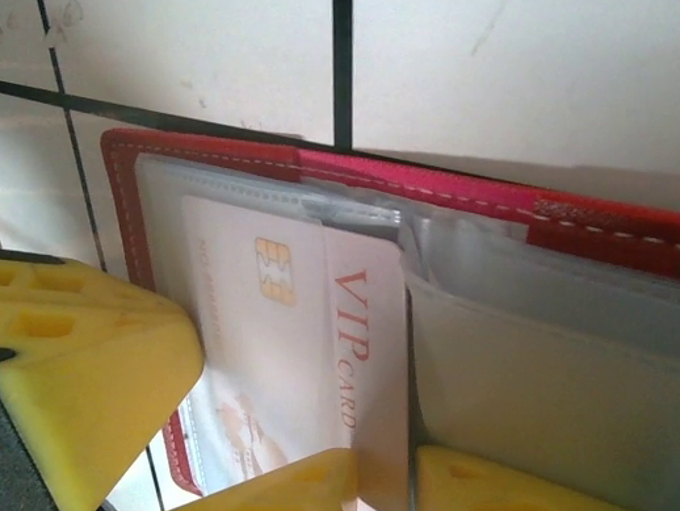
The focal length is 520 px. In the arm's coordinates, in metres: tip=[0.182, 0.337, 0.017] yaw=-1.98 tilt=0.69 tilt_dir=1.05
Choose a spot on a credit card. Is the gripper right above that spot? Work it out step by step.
Credit card: pixel (305, 342)
Spot straight below the gripper: (387, 472)
Offset right in the image ≈ -0.017 m
Offset up in the image ≈ 0.021 m
Image right, in the arm's axes = (cos(yaw), sin(yaw)) = (cos(-1.98), sin(-1.98)) = (-0.398, -0.917)
Image up, in the arm's axes = (-sin(yaw), cos(yaw)) = (0.917, -0.398)
Move = offset right × image right + offset up × image up = -0.017 × (-0.398, -0.917) + 0.021 × (0.917, -0.398) = (0.026, 0.007) m
Target = tip + move = (0.182, 0.337) + (0.026, 0.007) = (0.208, 0.344) m
Distance to move = √(0.026² + 0.007²) = 0.027 m
Lined up (within 0.02 m)? 0.027 ≥ 0.02, so no
